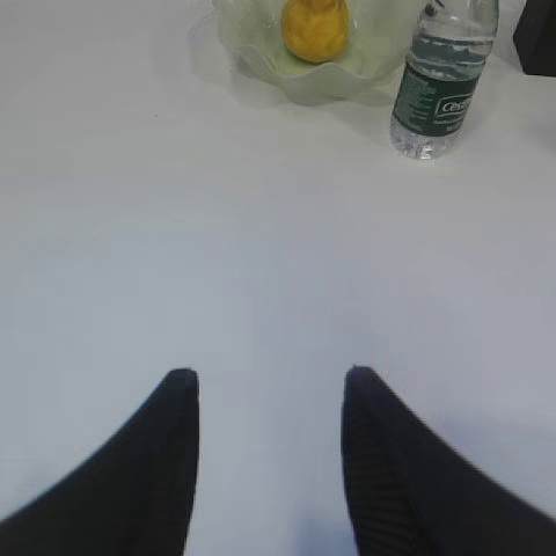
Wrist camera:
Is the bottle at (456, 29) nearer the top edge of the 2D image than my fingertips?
yes
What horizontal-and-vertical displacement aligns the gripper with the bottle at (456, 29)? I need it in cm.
right: 13.6 centimeters and up: 7.9 centimeters
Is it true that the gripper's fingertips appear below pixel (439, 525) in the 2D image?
no
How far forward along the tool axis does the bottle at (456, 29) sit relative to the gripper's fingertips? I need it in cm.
34.2 centimeters
